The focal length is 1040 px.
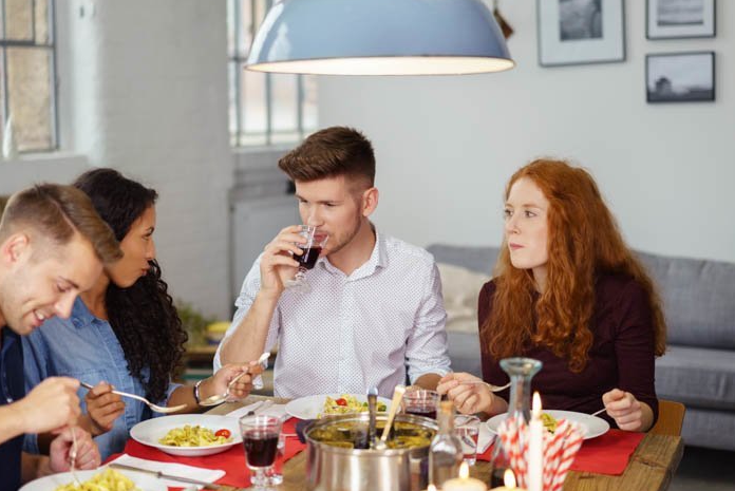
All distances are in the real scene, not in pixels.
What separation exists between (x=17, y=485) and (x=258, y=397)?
0.74 metres

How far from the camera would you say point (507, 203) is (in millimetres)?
2734

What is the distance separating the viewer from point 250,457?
182 cm

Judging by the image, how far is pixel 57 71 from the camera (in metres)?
4.95

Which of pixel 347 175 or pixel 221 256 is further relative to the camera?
pixel 221 256

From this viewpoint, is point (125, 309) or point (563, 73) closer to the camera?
point (125, 309)

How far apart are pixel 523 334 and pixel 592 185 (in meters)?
0.43

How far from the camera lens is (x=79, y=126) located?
197 inches

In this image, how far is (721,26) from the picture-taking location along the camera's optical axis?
4599 mm

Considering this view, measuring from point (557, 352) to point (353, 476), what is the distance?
3.51ft

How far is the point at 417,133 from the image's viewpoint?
5.36m

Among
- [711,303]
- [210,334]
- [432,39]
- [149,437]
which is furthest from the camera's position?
[210,334]

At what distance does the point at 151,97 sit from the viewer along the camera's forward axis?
207 inches

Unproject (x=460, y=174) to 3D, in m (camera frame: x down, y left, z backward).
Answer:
(-0.36, -0.47, -5.28)

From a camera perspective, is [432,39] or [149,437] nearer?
[432,39]

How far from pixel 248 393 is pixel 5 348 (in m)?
0.63

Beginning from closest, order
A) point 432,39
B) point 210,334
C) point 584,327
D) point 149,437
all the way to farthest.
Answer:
point 432,39 → point 149,437 → point 584,327 → point 210,334

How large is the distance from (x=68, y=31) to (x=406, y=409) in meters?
3.56

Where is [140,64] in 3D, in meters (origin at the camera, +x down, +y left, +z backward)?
(-0.90, 1.13, -5.17)

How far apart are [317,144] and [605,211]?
768 mm

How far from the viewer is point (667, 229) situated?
4.83m

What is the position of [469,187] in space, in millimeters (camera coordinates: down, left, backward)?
(-294, -515, -5267)

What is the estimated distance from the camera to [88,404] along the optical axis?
6.71 feet
